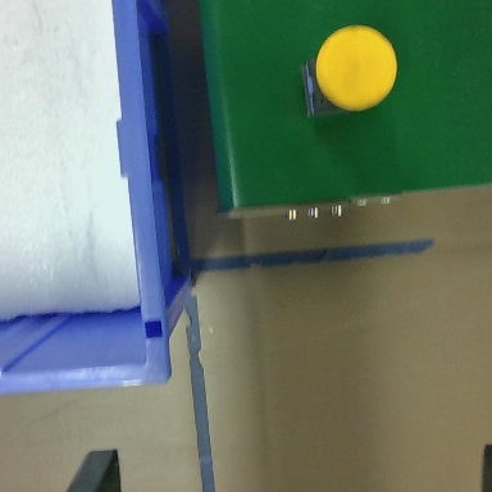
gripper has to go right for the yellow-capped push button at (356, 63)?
yes
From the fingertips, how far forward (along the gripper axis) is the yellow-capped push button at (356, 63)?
The yellow-capped push button at (356, 63): 17.8 centimetres.
